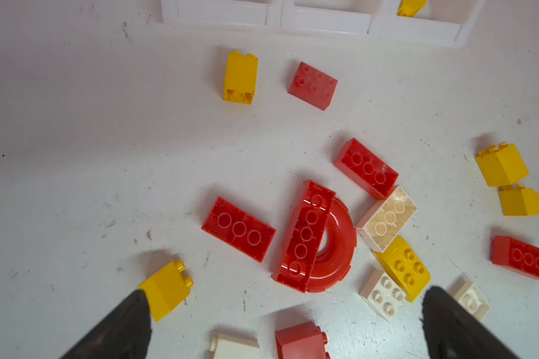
Along the gripper's pointing direction, how far is the fingertip plane from the yellow brick at (241,72)? Report lengths in inches.
=> About 9.3 inches
Q: in the tool frame, how should the end effector translate to align with the yellow brick at (241,72)? Report lengths in inches.
=> Left by 1.6 inches; up by 0.4 inches
how far ahead along the gripper direction is the yellow sloped lego at (521,200)
Report lengths in inches.
=> About 8.5 inches
how far sideways is the yellow sloped lego at (521,200) from the tool tip
Report lengths in inches.
=> Right by 11.1 inches
